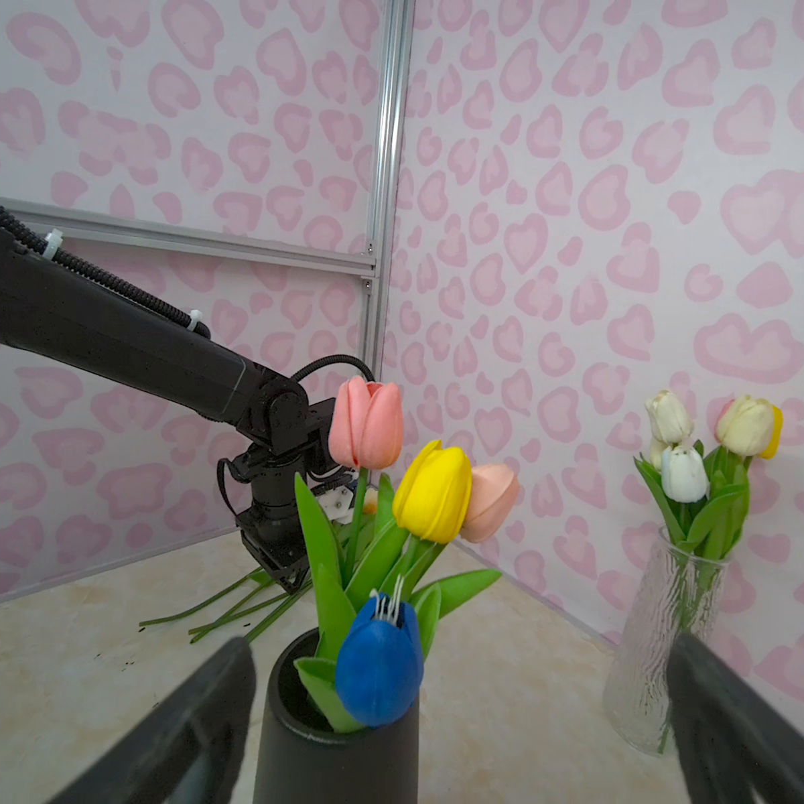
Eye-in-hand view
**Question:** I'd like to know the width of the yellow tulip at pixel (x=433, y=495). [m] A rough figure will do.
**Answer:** 0.03 meters

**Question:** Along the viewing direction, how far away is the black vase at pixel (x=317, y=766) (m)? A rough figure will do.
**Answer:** 0.19 meters

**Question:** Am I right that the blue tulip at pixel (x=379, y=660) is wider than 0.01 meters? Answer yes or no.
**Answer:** yes

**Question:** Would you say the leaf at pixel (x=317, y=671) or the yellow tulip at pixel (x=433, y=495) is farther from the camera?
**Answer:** the yellow tulip

